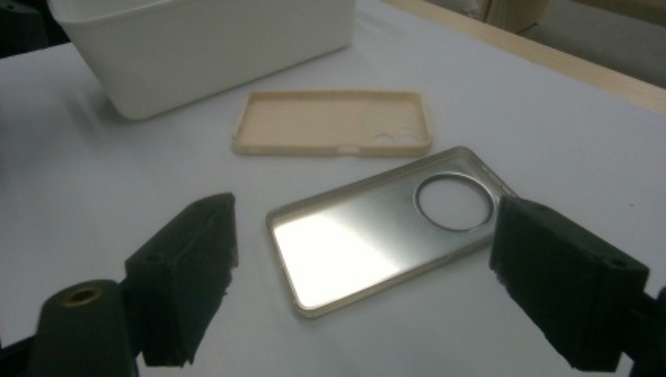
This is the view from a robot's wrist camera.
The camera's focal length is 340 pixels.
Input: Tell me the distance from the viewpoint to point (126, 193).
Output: Somewhere near 25.7 cm.
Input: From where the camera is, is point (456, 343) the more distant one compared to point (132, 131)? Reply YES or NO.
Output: NO.
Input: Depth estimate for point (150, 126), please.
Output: The depth is 31.1 cm.
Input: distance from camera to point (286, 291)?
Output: 20.3 cm.
